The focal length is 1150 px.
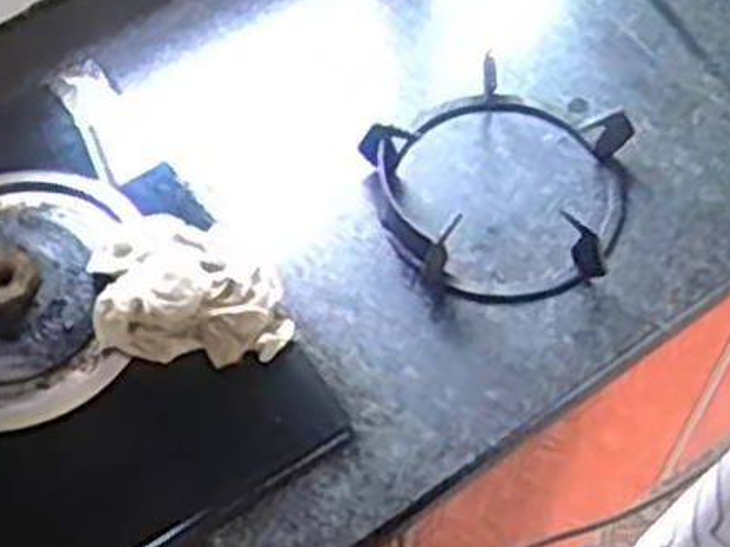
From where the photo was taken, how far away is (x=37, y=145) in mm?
1039

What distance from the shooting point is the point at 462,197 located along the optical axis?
923 mm

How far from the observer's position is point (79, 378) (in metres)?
0.848

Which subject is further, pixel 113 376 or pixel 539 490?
pixel 539 490

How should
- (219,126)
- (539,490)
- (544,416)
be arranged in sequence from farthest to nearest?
(539,490), (219,126), (544,416)

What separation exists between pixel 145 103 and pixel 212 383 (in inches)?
10.81

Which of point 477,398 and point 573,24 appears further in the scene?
point 573,24

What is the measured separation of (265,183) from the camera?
37.62 inches

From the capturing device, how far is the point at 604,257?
0.874 metres

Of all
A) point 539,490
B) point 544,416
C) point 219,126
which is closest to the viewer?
point 544,416

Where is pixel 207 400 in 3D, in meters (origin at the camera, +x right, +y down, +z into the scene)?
(-0.117, 0.094, 0.855)

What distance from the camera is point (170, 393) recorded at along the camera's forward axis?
0.858m

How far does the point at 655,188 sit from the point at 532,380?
0.195m

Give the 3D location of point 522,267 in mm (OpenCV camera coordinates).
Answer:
(122, -5, 890)

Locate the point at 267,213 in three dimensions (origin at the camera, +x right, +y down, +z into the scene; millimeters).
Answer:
(-80, -49, 948)

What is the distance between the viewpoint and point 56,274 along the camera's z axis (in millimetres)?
878

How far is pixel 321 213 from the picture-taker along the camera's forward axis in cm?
92.9

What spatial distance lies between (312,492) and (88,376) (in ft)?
0.617

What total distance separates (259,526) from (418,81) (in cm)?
42.6

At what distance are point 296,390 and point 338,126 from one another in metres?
0.256

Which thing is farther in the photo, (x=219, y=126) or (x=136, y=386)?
(x=219, y=126)

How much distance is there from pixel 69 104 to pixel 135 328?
0.247 m

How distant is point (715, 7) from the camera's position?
3.280 ft
